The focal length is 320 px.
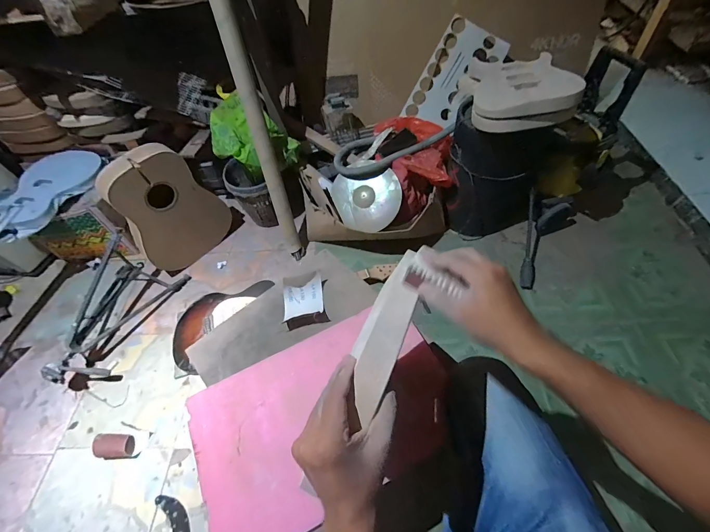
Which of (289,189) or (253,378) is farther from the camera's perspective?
(289,189)

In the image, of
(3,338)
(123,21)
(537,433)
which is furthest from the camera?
(3,338)

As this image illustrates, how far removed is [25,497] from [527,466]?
4.702 ft

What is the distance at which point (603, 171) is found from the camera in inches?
48.31

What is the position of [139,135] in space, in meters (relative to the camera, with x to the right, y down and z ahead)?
(-0.933, -0.567, 1.402)

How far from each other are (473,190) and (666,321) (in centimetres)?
81.1

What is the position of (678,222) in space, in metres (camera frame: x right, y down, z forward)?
(1.313, -0.177, 1.314)

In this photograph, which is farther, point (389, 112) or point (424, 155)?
point (389, 112)

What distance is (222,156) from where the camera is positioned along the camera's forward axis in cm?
126.1

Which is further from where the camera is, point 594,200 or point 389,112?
point 389,112

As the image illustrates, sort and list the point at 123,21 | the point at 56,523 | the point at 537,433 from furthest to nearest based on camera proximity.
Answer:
the point at 123,21, the point at 56,523, the point at 537,433

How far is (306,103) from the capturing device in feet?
5.153

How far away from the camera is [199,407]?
0.699 metres

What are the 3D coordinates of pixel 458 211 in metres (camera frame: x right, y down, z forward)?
(0.436, -0.231, 1.362)

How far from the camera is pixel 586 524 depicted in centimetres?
42.5

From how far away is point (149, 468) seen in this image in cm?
100.3

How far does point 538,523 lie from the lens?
0.437 meters

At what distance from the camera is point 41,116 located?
1417mm

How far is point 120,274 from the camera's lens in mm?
1338

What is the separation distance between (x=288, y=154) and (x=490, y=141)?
0.738 meters

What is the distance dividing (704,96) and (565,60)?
2.897 feet

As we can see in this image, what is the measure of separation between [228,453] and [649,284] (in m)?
1.590

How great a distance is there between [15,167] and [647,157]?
2925 mm
